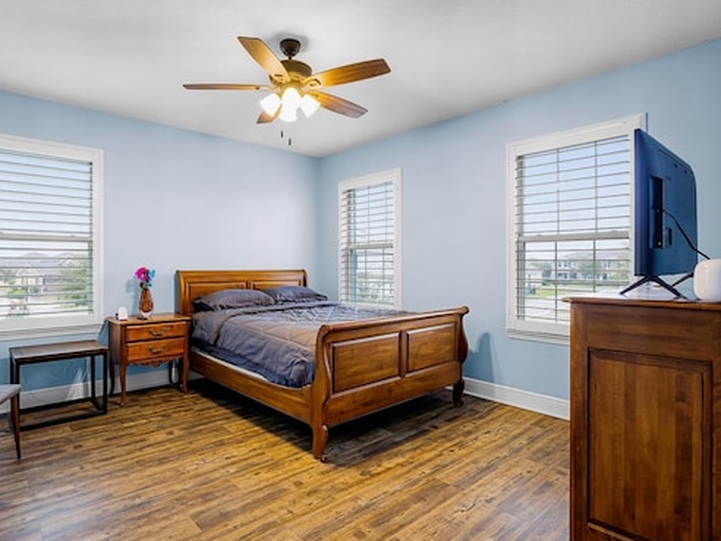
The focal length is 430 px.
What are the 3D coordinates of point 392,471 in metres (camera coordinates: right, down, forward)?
(0.18, 1.21, 2.55)

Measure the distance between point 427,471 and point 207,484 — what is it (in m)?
1.29

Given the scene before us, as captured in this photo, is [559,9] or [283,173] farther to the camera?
[283,173]

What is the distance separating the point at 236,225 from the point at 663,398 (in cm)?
431

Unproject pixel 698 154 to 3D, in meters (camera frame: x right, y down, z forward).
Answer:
(2.21, -0.76, 3.06)

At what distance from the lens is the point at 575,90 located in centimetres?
359

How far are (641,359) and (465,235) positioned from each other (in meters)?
2.79

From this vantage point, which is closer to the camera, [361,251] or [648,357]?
[648,357]

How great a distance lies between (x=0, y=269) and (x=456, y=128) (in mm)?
4299

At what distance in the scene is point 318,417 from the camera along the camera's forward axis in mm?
2690

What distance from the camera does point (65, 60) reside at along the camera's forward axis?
9.48ft

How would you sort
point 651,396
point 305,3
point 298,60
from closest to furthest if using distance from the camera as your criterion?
point 651,396, point 305,3, point 298,60

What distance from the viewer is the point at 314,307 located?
15.4 ft

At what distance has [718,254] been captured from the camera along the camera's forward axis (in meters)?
2.98

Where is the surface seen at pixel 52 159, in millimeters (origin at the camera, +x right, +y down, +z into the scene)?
(-2772, -997, 3588)

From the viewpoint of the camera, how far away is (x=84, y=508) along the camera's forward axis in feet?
6.57

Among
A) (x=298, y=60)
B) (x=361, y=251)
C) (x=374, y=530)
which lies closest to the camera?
(x=374, y=530)

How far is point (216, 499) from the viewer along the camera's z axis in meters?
2.16

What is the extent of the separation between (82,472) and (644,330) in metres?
2.90

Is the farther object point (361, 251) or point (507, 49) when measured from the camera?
point (361, 251)

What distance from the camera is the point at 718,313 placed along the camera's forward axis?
1388mm

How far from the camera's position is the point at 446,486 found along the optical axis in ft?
7.90

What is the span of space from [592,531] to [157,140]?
180 inches
